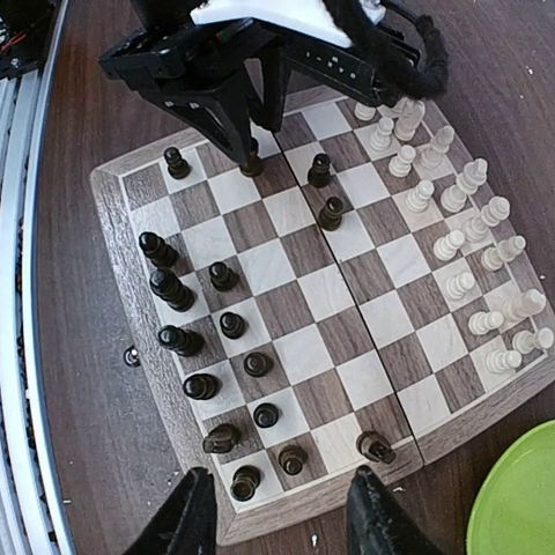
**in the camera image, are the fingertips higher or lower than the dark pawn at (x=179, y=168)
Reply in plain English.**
In the camera image, the fingertips appear lower than the dark pawn at (x=179, y=168).

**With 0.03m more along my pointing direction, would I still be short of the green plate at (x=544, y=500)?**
yes

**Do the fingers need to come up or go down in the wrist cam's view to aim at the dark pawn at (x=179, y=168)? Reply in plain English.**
In this camera frame, the fingers aim at the dark pawn at (x=179, y=168) once they move up.

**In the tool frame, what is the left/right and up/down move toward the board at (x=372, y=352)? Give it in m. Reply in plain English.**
Aligning the claw with the board at (x=372, y=352) in the gripper's own frame takes 0.060m right and 0.054m down.

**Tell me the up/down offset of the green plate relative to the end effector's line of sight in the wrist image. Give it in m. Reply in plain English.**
In the gripper's frame, the green plate sits relative to its pointing line, up or down, at 0.166m down.

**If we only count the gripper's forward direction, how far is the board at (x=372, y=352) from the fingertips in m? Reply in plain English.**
For the fingertips to be even with the board, the arm must advance 0.138m.

